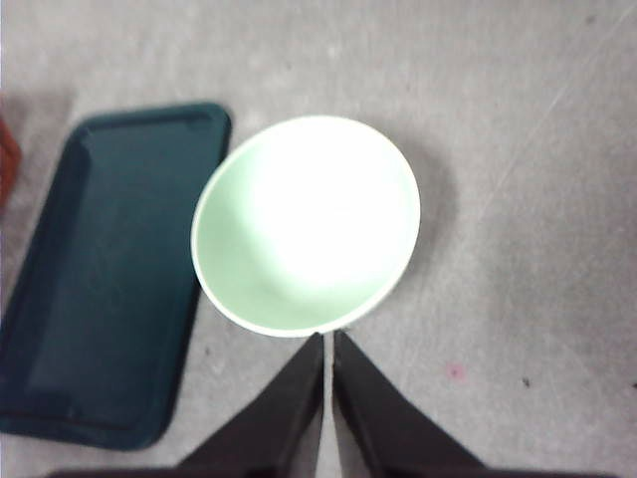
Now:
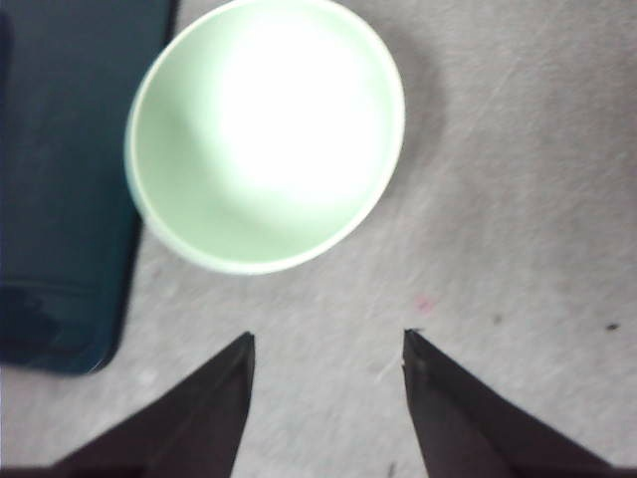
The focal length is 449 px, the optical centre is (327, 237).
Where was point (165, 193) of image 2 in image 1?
[221, 275]
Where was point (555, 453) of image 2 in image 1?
on the gripper
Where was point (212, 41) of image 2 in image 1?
[263, 154]
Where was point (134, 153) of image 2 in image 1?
[198, 242]
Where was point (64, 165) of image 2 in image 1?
[131, 261]
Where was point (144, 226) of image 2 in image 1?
[199, 308]
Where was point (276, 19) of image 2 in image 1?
[313, 136]
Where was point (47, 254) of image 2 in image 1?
[110, 339]
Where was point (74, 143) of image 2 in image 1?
[141, 243]
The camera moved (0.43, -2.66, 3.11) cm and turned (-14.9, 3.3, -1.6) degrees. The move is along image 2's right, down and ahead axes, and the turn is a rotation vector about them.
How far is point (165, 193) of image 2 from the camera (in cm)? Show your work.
Match in image 1: (221, 275)
Lens distortion: small
Corrected for the turn = (221, 275) rotated by (14.9, -3.3, 1.6) degrees = (192, 154)
Shift in y = 154 - 193 = -39 px
Pixels from centre = 154 - 237 = -83 px
Depth = (focal length * move down - pixels from centre * move ahead) / shift = (449 * (-2.66) - (-83) * 3.11) / (-39) = (-1194.34 - (-258.13)) / (-39) = -936.21 / (-39) = 24.0 cm
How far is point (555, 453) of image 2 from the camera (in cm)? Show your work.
Match in image 1: it moves with the camera, so can't triangulate
Depth by eye: about 7.0 cm
